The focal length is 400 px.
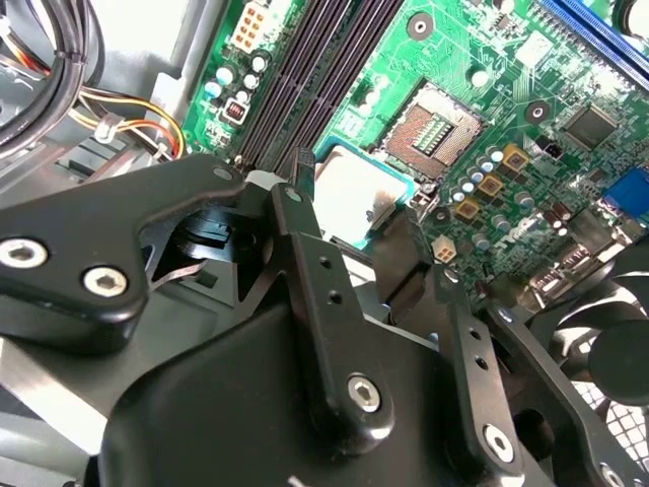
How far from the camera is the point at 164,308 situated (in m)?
0.281

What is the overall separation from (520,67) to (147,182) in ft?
0.601

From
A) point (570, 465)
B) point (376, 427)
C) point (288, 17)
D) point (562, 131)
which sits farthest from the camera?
point (562, 131)

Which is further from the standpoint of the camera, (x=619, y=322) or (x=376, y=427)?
(x=619, y=322)

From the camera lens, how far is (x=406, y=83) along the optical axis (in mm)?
200

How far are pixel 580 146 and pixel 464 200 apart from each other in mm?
65

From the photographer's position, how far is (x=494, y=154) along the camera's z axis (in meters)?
0.209

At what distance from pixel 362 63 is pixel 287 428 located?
0.174 m

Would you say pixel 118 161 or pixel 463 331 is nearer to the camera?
pixel 463 331

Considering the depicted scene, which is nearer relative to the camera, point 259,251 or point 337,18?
point 259,251

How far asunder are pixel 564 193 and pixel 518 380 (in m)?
0.158

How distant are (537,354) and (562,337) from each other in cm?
11.6

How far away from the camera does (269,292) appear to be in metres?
0.096

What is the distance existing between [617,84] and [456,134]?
0.252ft

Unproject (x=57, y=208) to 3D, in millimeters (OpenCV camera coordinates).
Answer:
(-47, -6, 71)

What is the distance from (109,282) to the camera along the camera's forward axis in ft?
0.209

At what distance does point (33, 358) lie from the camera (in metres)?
0.061

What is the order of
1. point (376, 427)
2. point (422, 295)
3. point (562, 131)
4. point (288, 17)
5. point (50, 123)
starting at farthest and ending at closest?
point (562, 131) → point (288, 17) → point (50, 123) → point (422, 295) → point (376, 427)

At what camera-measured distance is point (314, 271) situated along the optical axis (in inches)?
3.33

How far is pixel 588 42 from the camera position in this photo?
182 mm

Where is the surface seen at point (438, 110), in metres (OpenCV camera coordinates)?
(0.059, -0.067, 0.204)

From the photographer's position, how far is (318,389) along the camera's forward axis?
6.3 cm

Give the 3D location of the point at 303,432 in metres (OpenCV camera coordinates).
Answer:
(-0.003, 0.029, 0.061)
